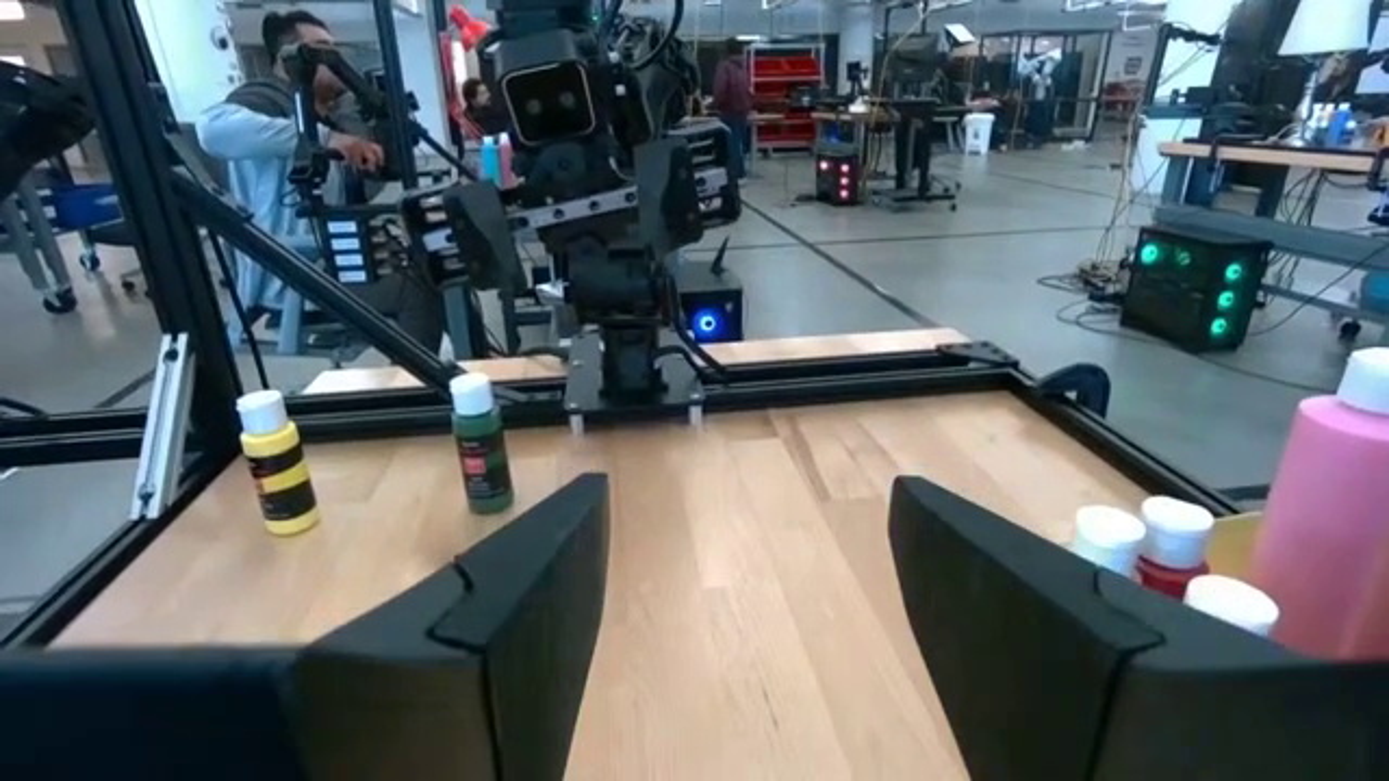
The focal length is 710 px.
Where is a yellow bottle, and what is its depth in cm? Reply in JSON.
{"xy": [272, 447], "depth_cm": 46.9}
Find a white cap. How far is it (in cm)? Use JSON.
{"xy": [1222, 595], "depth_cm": 25.9}
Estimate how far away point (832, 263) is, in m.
4.519
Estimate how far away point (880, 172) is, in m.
6.080
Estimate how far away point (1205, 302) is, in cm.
302.1
